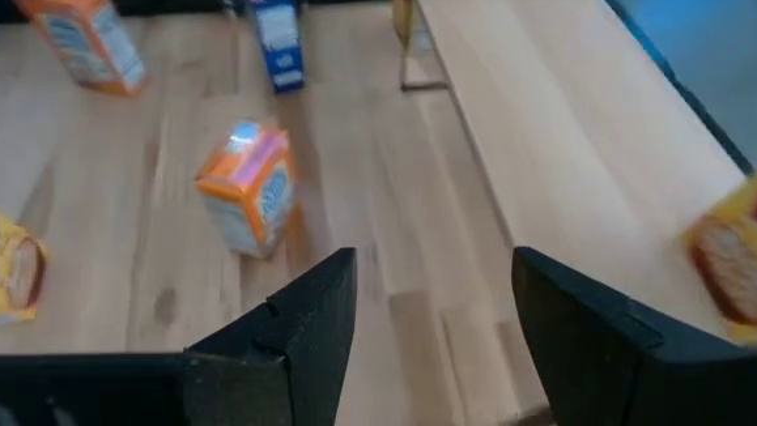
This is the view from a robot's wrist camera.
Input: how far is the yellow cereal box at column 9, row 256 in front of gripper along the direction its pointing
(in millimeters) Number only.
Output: 208
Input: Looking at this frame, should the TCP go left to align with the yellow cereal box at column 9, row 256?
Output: yes
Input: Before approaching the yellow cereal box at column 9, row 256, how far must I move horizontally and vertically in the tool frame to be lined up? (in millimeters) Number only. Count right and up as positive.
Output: (-334, -116)
